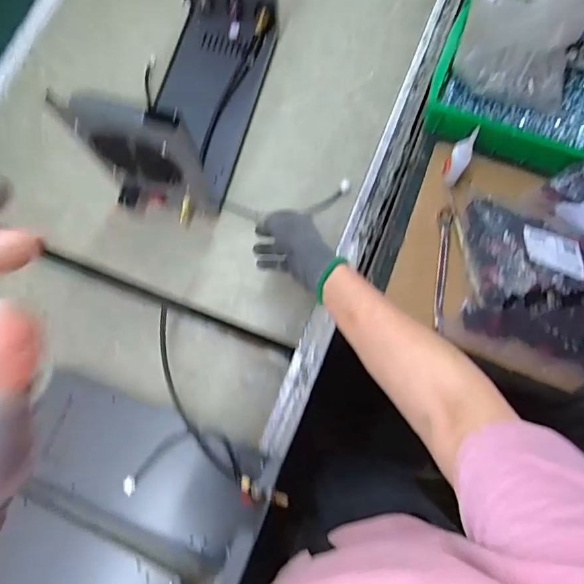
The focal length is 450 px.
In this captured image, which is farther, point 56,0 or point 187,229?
point 56,0

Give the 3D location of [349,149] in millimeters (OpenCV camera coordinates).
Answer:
(96, -234, 746)

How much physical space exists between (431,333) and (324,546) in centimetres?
24.7

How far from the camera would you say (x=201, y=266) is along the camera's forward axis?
0.69 meters

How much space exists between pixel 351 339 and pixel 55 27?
785 millimetres

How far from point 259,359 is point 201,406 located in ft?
0.35

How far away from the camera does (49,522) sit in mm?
593

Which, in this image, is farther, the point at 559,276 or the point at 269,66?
the point at 269,66

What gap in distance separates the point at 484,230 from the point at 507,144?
0.565ft

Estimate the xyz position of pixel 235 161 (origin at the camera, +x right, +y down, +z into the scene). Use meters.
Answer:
(-0.091, -0.209, 0.727)

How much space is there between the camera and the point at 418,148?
736 mm

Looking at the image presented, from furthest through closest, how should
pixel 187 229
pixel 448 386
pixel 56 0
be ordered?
pixel 56 0, pixel 187 229, pixel 448 386

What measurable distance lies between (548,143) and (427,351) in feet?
1.58

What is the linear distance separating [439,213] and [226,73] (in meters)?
0.41

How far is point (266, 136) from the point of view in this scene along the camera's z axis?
747mm

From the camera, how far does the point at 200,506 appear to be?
0.59 meters

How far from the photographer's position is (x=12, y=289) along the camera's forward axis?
0.66 m

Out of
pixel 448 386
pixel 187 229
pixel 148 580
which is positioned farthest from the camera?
pixel 187 229

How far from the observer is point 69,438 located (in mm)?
610

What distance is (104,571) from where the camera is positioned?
582 mm

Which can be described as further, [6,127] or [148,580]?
[6,127]

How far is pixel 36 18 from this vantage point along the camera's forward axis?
0.81 meters

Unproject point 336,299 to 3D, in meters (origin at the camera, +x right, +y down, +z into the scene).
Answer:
(0.048, 0.008, 0.479)
